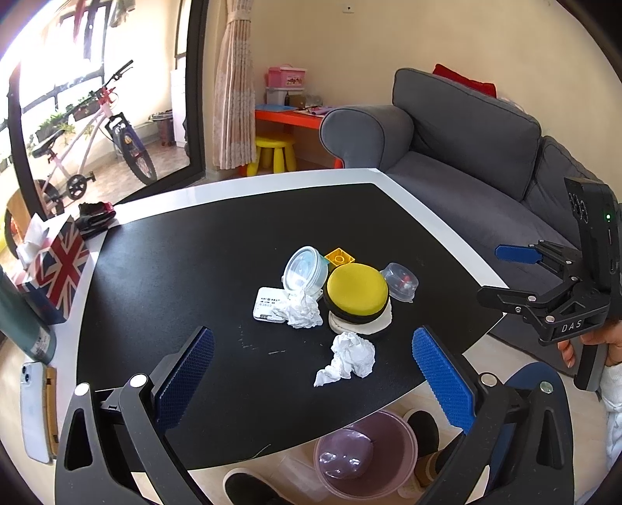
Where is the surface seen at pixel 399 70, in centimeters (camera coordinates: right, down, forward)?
(41.3, -93.6, 81.7)

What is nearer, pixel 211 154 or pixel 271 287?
pixel 271 287

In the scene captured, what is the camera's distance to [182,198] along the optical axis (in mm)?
453

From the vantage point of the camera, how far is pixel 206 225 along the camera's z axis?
0.393 meters

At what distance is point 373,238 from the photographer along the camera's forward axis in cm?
41.2

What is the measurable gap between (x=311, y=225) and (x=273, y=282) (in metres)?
0.146

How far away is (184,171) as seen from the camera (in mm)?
1308

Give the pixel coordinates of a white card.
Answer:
(266,305)

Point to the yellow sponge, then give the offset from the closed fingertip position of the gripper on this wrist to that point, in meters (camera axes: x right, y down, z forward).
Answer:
(358, 289), offset (0.049, -0.005, 0.133)

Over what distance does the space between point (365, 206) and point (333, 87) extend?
1349 mm

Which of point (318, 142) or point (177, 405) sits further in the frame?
point (318, 142)

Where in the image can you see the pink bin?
(366, 453)

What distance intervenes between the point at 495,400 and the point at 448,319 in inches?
11.14

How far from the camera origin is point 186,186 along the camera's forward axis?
1368 mm

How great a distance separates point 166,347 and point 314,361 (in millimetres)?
172

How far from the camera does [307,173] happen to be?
22.83 inches

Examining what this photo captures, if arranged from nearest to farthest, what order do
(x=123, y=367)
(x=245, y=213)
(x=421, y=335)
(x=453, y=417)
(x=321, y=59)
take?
(x=453, y=417) → (x=421, y=335) → (x=123, y=367) → (x=245, y=213) → (x=321, y=59)

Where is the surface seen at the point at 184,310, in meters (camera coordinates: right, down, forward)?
(-0.165, 0.059, 0.267)

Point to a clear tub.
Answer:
(303, 268)

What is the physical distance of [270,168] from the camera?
4.874ft

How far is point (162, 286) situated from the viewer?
28.7 centimetres
